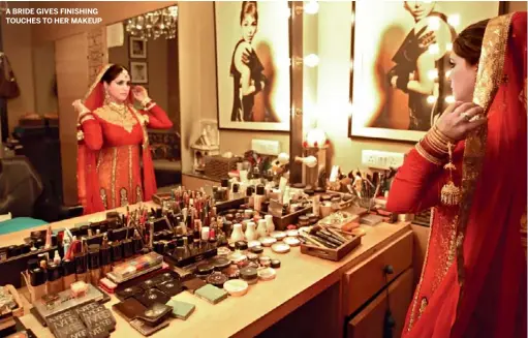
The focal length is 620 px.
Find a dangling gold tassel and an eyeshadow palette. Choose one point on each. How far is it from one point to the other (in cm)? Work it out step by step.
Dangling gold tassel: pixel (449, 186), depth ~ 129.9 cm
Eyeshadow palette: pixel (152, 297), depth ~ 148.4 cm
Difference across the image ~ 70.9 cm
Depth difference = 148.4 - 129.9 = 18.5 cm
Straight-line distance = sqrt(difference across the image**2 + depth difference**2) = sqrt(70.9**2 + 18.5**2) = 73.3 cm
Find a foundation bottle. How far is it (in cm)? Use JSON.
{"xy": [94, 267], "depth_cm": 157.6}
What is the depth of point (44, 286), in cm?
149.0
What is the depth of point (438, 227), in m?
1.42
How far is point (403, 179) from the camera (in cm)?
138.7
